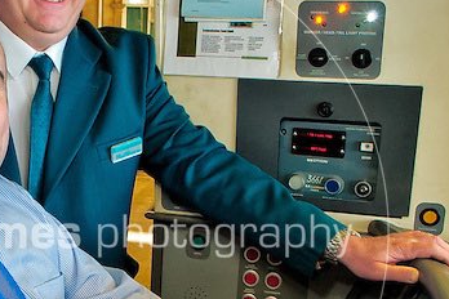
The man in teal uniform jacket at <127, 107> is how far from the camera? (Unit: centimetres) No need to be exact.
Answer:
Approximately 135 cm.
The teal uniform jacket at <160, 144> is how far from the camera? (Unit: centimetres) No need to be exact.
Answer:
Approximately 138 cm.
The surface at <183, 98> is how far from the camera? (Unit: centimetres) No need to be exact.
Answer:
Approximately 139 cm.
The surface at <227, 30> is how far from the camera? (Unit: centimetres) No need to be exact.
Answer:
Approximately 133 cm.
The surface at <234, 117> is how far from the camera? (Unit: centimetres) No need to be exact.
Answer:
Approximately 136 cm.
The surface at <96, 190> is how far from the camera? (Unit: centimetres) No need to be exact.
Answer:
Approximately 135 cm.
